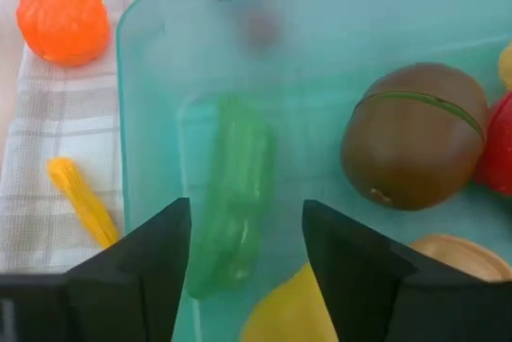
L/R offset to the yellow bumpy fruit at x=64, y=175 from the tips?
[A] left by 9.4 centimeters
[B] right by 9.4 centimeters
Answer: A
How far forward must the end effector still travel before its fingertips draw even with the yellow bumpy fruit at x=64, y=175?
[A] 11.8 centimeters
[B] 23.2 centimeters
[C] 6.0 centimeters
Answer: C
